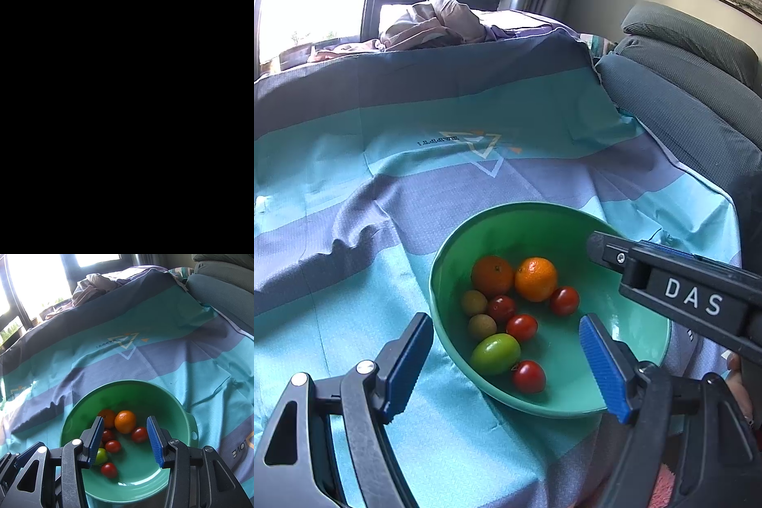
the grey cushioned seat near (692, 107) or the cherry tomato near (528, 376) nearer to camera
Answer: the cherry tomato
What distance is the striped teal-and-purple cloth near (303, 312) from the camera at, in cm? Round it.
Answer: about 20 cm
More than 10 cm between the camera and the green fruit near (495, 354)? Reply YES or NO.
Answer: YES
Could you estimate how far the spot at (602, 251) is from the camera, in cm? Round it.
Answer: about 14 cm
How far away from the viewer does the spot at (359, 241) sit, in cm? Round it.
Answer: about 23 cm
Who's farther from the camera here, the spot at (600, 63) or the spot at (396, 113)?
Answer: the spot at (600, 63)
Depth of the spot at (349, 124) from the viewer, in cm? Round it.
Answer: about 38 cm
